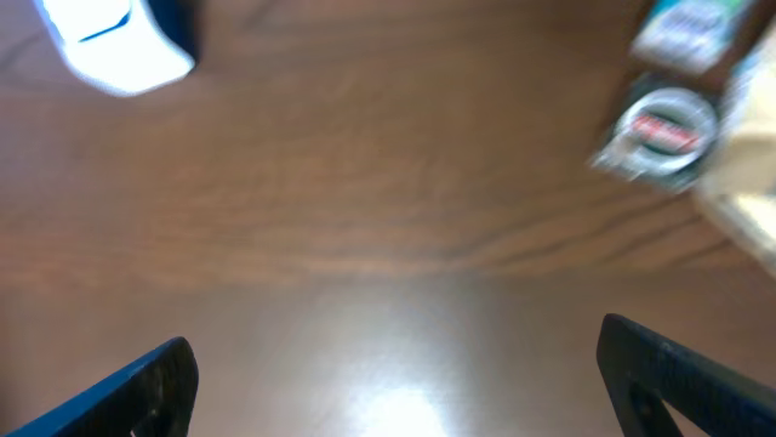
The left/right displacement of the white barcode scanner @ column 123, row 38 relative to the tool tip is 8.6in to the left.
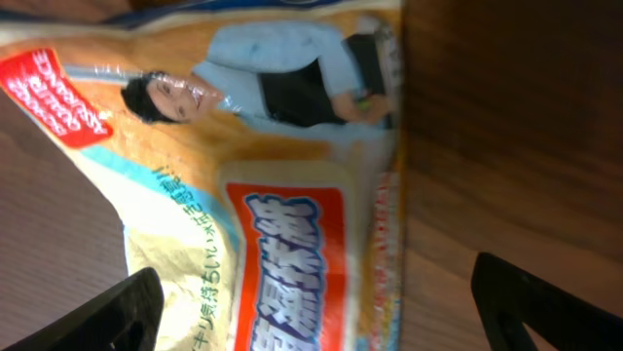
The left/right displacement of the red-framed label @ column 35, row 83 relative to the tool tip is 4.3in to the left.
